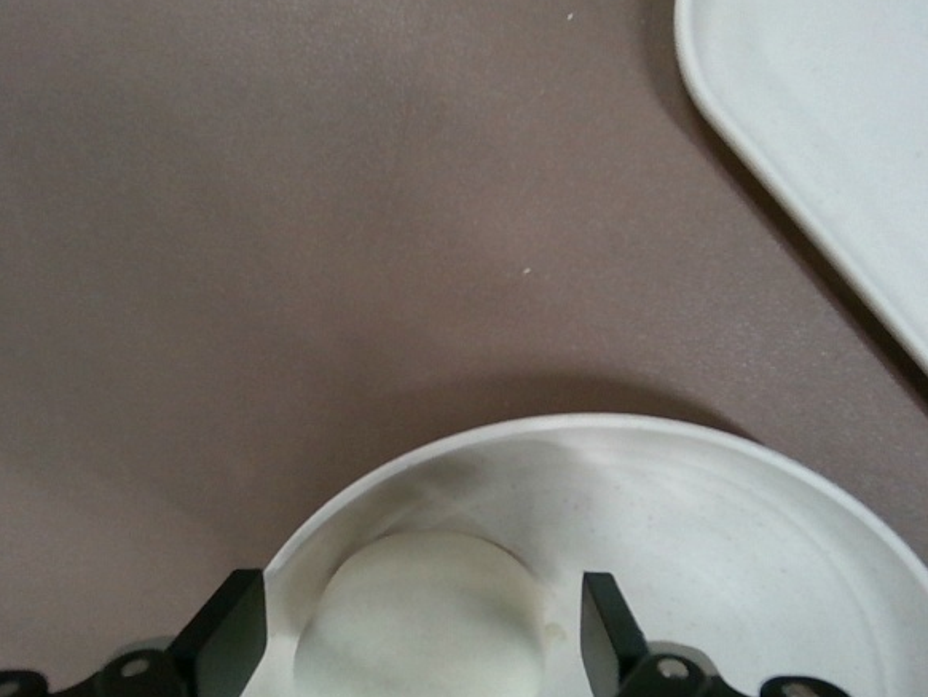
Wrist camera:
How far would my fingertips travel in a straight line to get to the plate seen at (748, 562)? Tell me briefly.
The gap is 88 mm.
